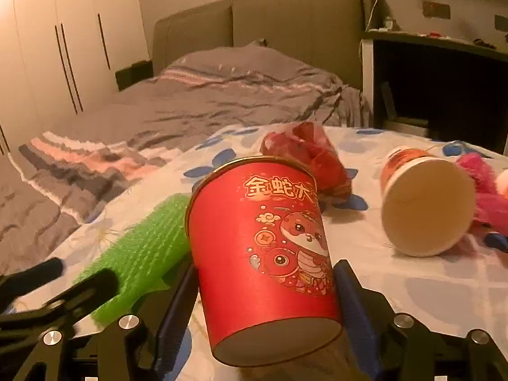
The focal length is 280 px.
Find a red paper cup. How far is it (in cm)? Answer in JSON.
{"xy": [267, 262], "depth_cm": 9.7}
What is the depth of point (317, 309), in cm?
8.7
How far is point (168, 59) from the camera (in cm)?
196.4
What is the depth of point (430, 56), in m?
1.06
